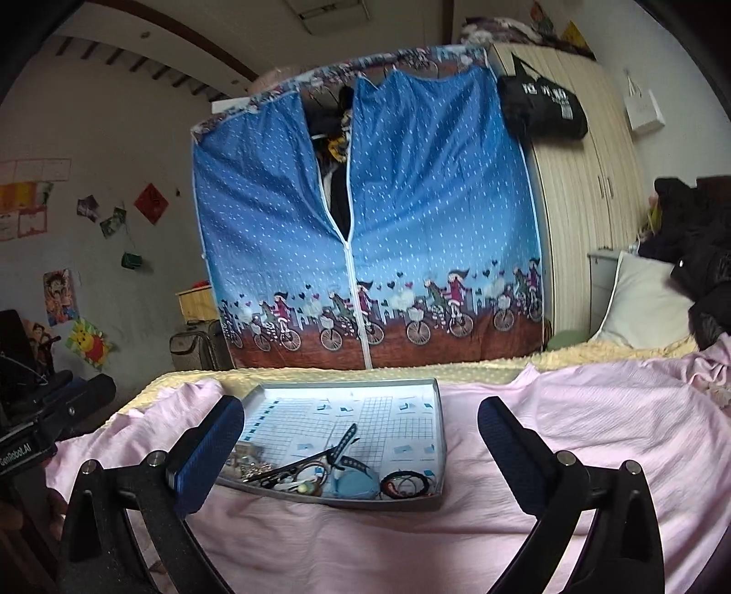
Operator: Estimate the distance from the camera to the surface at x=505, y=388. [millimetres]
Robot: I'd say 408 mm.
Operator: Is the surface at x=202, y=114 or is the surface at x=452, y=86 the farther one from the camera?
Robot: The surface at x=202, y=114 is the farther one.
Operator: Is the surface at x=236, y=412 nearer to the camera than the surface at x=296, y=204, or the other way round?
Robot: That's the surface at x=236, y=412.
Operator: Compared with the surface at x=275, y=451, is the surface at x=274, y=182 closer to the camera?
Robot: No
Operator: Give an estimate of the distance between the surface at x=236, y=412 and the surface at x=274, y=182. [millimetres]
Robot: roughly 1189 mm
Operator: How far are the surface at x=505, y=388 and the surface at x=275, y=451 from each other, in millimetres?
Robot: Straight line: 379 mm.
